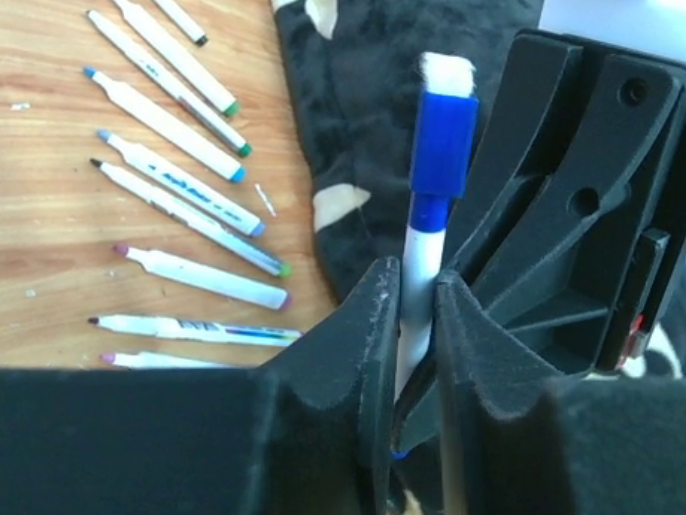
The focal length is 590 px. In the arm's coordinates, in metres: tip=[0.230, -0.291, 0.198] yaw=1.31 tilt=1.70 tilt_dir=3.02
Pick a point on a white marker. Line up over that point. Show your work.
White marker: pixel (118, 91)
Where the gripper would land: (60, 491)
Error right in the image ≈ -0.079 m (as if seen from straight overhead; perspective puts the point's pixel right of the landing spot)
Error up in the image ≈ 0.202 m
Image right, in the arm's axes = (cos(yaw), sin(yaw)) = (cos(1.31), sin(1.31)) = (0.258, 0.966)
Image up, in the arm's axes = (-sin(yaw), cos(yaw)) = (-0.966, 0.258)
Move = error right × image right + error up × image up = -0.079 × (0.258, 0.966) + 0.202 × (-0.966, 0.258) = (-0.216, -0.024) m
Target = tip + move = (0.230, -0.291) + (-0.216, -0.024) = (0.014, -0.315) m
Distance to move = √((-0.216)² + (-0.024)²) = 0.217 m
Lined up to begin with (within 0.02 m)? 0.217 ≥ 0.02, so no
